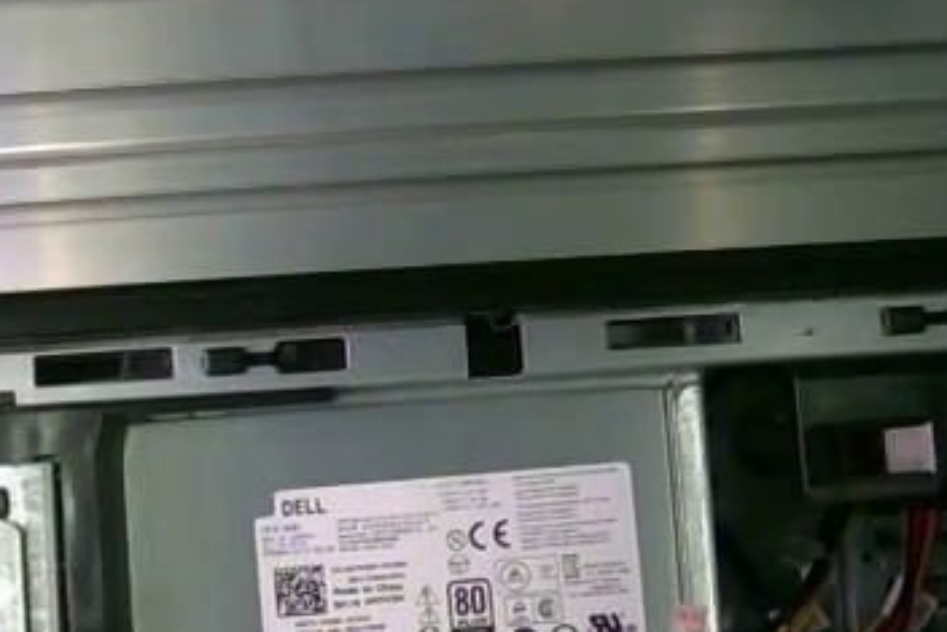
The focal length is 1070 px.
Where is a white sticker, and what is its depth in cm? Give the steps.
Pixel: (437, 582)
Edge pixels: (263, 599), (638, 565)
Apparent size = √((638 - 263)² + (599 - 565)²) = 377 px
Physical size ≈ 7.7 cm
Distance from the camera = focal length · physical size / apparent size = 1070 · 7.7 / 377 = 21.9 cm
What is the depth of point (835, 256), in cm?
21.0
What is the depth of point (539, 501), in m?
0.217
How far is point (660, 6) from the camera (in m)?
0.387
